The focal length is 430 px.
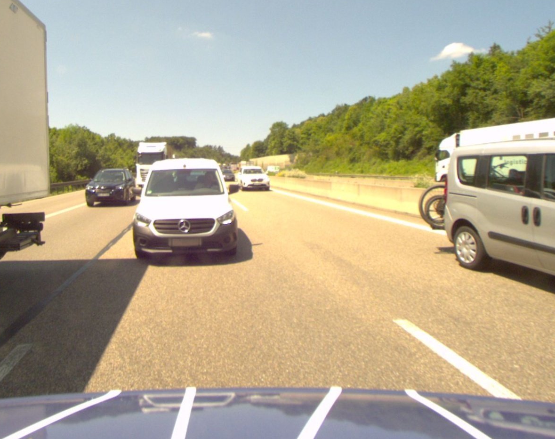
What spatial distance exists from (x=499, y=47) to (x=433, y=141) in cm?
1944

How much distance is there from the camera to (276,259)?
8.05 metres

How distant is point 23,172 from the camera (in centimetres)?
532

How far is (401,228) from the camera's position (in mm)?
12015

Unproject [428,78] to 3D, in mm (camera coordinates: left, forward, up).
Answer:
(-26950, 84554, 26501)

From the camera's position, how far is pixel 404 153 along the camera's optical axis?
245 ft

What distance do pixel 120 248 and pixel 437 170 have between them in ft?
20.3

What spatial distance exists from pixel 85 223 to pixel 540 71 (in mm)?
50345

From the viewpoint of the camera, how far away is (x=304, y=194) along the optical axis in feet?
82.9

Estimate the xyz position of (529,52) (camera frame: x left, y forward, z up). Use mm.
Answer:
(-30983, 59966, 21441)

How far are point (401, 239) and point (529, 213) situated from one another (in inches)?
189

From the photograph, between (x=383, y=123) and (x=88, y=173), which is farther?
(x=383, y=123)

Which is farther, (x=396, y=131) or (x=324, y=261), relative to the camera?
(x=396, y=131)

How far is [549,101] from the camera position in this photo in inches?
1843

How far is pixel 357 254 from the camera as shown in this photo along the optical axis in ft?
28.6

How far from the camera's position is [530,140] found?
2520 cm

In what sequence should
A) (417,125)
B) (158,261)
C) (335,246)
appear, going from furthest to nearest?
1. (417,125)
2. (335,246)
3. (158,261)

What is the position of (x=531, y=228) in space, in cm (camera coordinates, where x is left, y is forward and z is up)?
(-275, 554, -6)

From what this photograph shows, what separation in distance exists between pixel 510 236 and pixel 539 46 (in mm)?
55137

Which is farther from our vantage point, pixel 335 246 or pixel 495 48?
pixel 495 48

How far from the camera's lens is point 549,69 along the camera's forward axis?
48.0 meters

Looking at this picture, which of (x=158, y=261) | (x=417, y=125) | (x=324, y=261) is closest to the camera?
(x=158, y=261)

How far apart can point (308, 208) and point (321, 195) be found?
5.24 metres
